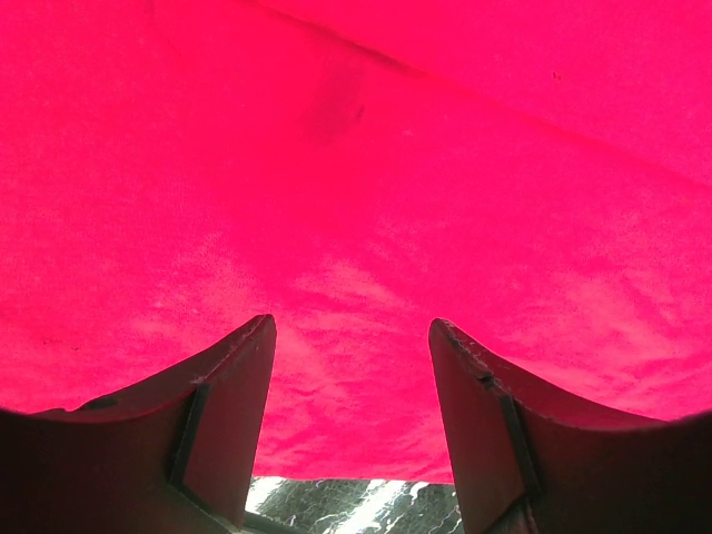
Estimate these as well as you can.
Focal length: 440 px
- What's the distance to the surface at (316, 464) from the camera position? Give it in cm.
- Approximately 27.4 centimeters.
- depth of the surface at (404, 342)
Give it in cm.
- Its depth is about 24.5 centimeters.
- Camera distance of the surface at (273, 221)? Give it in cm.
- Estimated at 20.1 centimeters.
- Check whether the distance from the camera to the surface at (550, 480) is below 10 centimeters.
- Yes.
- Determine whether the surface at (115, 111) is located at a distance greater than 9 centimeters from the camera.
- Yes.
